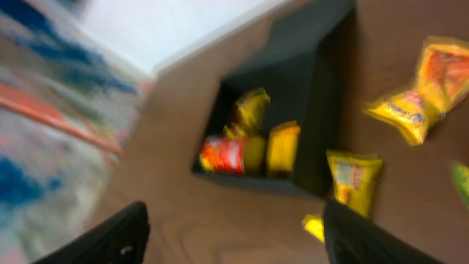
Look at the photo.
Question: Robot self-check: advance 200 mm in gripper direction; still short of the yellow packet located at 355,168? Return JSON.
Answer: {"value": false}

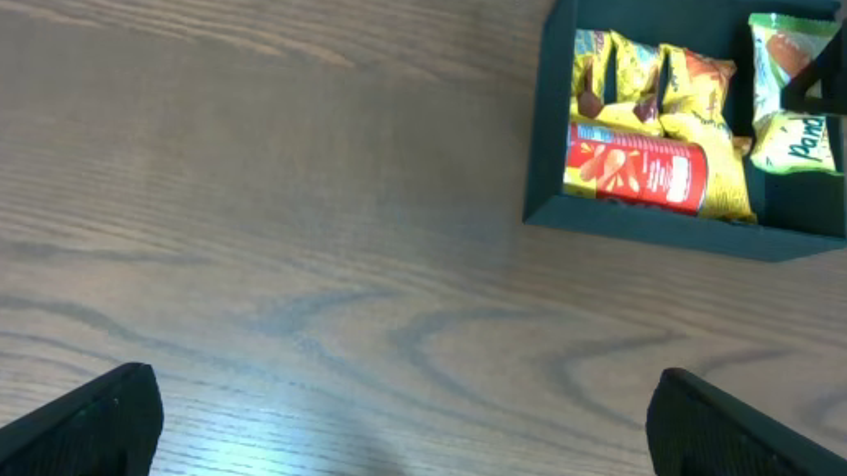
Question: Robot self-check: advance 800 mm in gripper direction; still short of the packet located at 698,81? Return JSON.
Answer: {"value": false}

